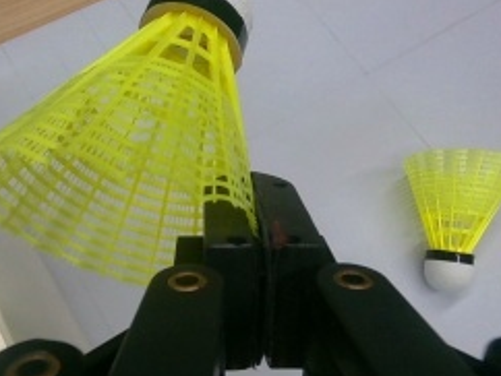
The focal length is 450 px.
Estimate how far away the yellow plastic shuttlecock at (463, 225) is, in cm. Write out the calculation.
Actual size ≈ 7.8 cm
Edge pixels: (463, 149), (463, 288)
Size in the image = 288 − 149 = 139 px
Distance from the camera = focal length × actual size / size in the image = 450 × 7.8 / 139 = 25.3 cm
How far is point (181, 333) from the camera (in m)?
0.066
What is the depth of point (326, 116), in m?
0.310
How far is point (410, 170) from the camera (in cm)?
26.9
